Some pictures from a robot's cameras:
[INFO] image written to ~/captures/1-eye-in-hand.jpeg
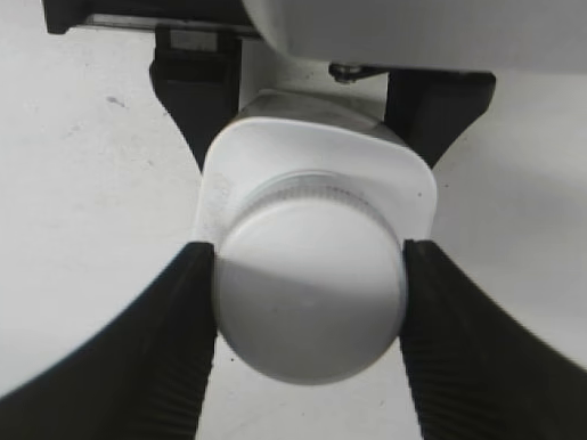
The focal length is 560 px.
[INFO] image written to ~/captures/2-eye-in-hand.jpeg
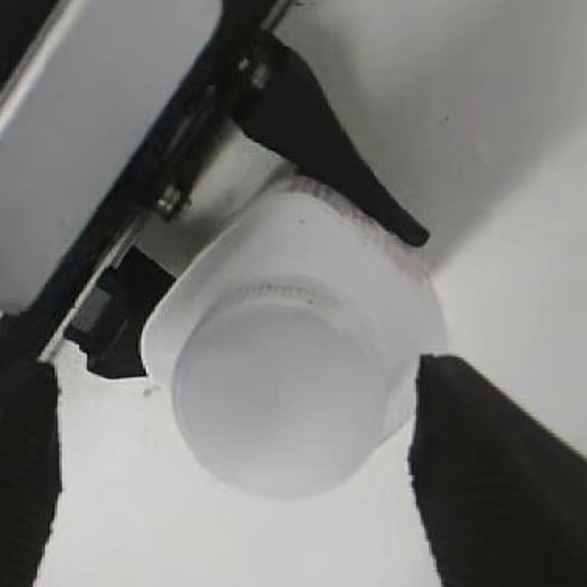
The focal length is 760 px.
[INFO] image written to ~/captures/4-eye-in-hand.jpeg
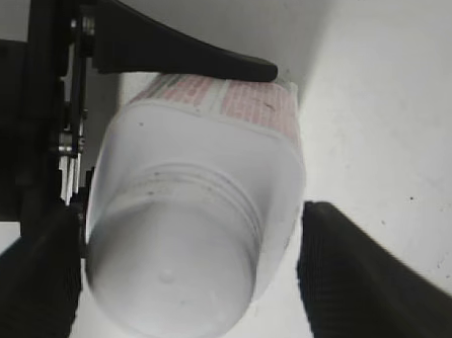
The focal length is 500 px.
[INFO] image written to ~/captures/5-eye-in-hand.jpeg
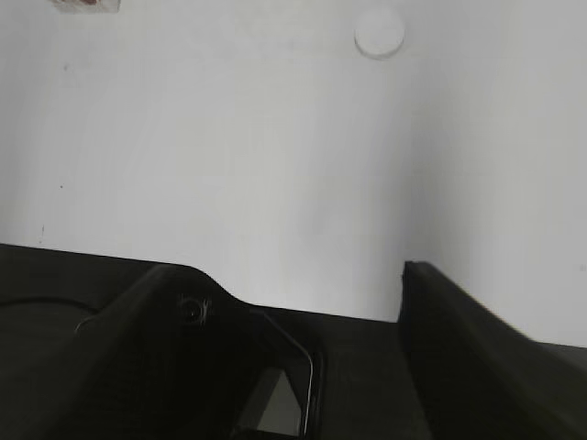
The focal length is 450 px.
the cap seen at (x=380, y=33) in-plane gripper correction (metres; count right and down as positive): (+0.078, -0.047)
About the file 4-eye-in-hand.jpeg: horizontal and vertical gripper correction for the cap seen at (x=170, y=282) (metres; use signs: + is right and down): (-0.005, +0.002)
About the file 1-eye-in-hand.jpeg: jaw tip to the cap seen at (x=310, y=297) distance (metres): 0.015
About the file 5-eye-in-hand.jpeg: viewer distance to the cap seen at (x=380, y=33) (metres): 0.369
